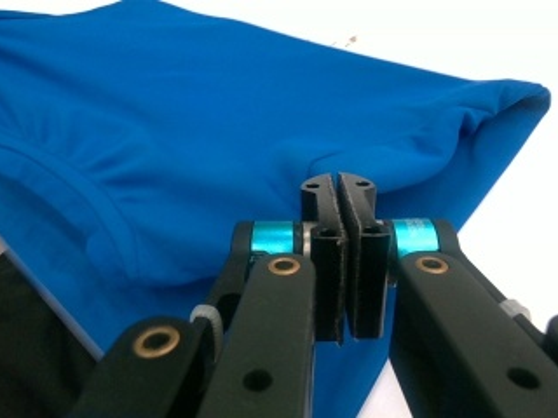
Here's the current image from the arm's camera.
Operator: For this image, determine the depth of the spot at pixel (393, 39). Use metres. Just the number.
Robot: 0.270
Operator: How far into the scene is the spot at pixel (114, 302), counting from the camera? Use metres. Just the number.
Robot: 0.165
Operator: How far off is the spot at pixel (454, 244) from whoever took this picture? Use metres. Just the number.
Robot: 0.083
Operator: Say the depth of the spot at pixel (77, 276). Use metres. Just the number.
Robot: 0.171
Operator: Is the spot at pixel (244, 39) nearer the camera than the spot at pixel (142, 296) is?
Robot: No.
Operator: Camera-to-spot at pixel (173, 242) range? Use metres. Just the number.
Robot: 0.158
